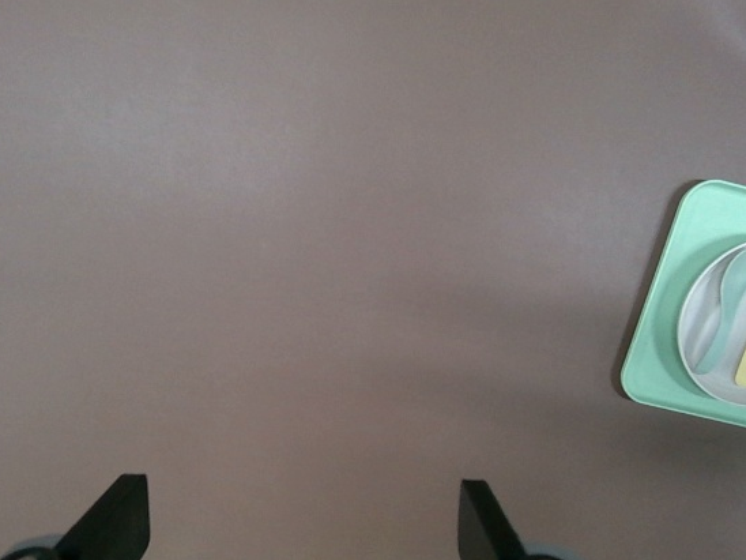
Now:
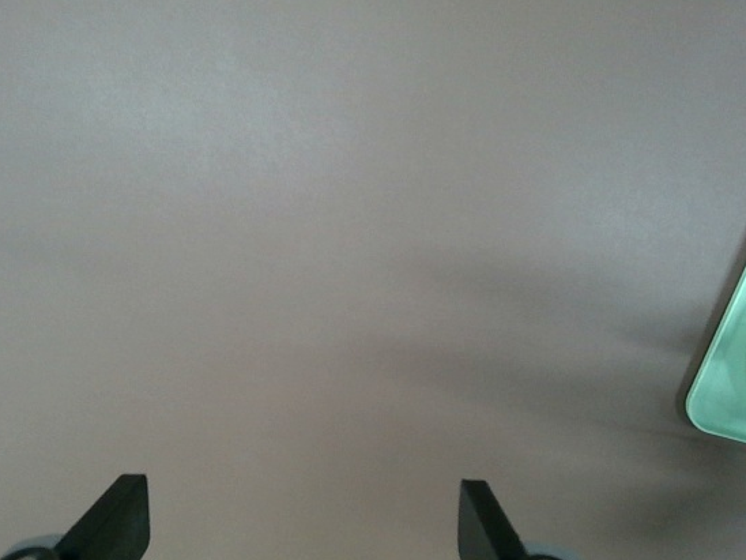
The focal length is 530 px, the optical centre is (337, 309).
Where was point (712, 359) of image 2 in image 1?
[641, 335]
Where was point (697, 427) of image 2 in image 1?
[633, 399]
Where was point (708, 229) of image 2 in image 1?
[629, 217]
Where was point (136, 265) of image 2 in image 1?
[107, 265]
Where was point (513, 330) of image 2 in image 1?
[461, 315]
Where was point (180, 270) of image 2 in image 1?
[148, 269]
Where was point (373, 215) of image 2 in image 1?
[327, 213]
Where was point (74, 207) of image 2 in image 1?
[46, 213]
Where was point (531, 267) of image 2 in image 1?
[474, 256]
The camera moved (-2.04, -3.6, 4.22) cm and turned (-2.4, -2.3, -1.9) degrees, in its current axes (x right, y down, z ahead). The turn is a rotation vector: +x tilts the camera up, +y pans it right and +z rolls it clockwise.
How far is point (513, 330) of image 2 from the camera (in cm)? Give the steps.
In image 1: (461, 315)
Lens distortion: small
Without the rotation = (461, 315) rotated by (2.4, 2.3, 1.9) degrees = (484, 297)
Shift in y = 297 - 330 = -33 px
Pixels from centre = 297 - 309 = -12 px
Depth = (focal length * move down - pixels from centre * move ahead) / shift = (530 * (-3.6) - (-12) * 4.22) / (-33) = (-1908 - (-50.64)) / (-33) = -1857.36 / (-33) = 56.3 cm
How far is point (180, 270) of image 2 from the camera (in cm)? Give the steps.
In image 1: (148, 269)
Lens distortion: small
Without the rotation = (148, 269) rotated by (2.4, 2.3, 1.9) degrees = (173, 241)
Shift in y = 241 - 270 = -29 px
Pixels from centre = 241 - 309 = -68 px
Depth = (focal length * move down - pixels from centre * move ahead) / shift = (530 * (-3.6) - (-68) * 4.22) / (-29) = (-1908 - (-286.96)) / (-29) = -1621.04 / (-29) = 55.9 cm
